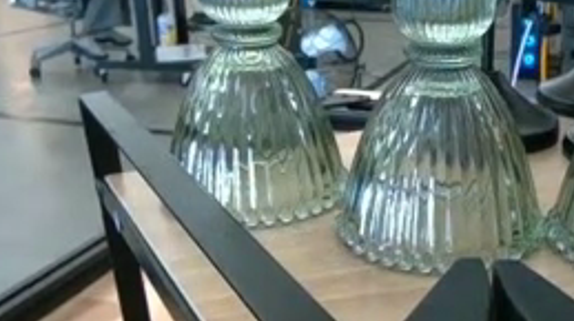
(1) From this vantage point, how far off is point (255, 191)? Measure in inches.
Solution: 9.0
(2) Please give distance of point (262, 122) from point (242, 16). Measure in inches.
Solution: 1.3
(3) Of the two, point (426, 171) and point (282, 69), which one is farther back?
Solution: point (282, 69)
